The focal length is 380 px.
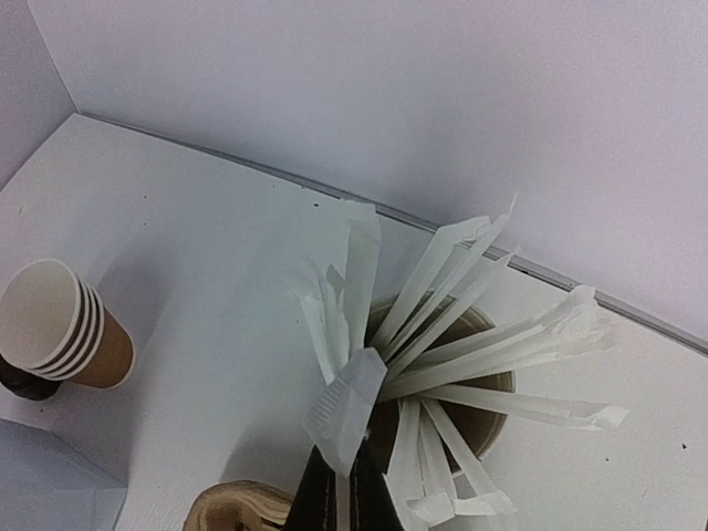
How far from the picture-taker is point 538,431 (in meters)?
0.310

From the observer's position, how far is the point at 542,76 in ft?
0.803

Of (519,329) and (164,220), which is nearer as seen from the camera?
(519,329)

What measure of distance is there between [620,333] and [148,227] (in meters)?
0.566

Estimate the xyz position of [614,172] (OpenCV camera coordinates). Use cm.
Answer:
(24.1, -8.5, 27.6)

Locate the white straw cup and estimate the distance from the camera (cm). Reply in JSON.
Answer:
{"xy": [487, 382], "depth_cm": 19.4}

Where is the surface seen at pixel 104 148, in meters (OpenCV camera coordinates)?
(-0.357, -0.174, 0.467)

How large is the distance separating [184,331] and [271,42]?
0.957 feet

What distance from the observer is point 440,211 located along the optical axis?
41.6cm

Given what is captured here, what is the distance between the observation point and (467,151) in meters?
0.335

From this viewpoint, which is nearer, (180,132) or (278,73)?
(278,73)

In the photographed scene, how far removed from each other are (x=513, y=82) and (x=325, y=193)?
0.250 metres

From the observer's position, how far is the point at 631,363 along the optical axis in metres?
0.344

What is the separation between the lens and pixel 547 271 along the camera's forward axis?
408 millimetres

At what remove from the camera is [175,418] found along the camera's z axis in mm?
304

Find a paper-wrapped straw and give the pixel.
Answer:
(353, 404)

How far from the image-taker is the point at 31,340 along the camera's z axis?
207mm

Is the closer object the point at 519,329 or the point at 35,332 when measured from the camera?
the point at 519,329

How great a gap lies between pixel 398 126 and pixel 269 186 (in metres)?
0.172
